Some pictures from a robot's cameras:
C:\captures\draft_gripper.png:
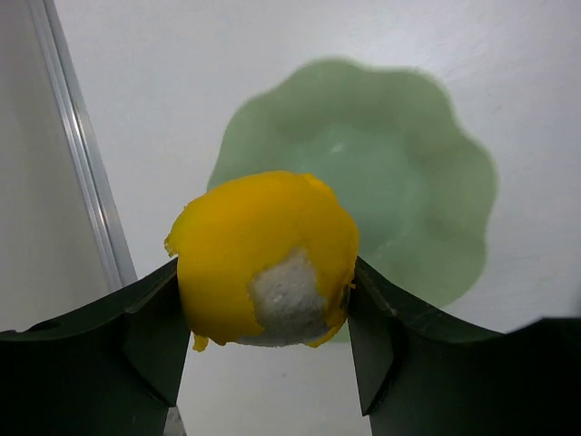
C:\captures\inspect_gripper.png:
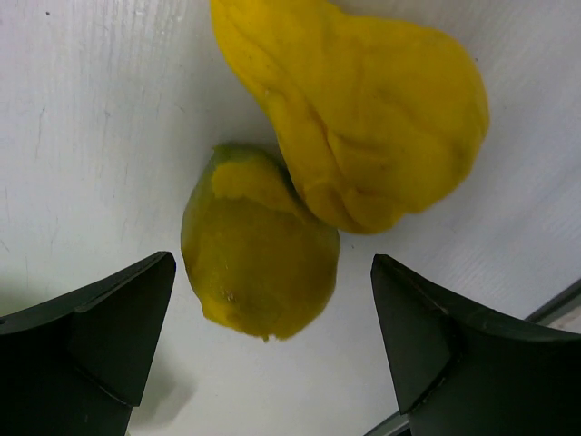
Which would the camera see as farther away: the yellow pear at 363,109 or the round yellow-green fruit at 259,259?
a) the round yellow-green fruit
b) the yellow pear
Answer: a)
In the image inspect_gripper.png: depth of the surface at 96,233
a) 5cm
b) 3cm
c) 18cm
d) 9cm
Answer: c)
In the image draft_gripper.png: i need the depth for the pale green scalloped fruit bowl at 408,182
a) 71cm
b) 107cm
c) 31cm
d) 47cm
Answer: c)
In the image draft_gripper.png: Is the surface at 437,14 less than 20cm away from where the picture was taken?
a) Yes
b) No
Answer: b)
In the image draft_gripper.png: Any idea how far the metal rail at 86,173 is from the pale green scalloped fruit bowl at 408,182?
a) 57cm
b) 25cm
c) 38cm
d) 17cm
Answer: c)
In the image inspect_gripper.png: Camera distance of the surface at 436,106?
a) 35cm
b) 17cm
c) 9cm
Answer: c)
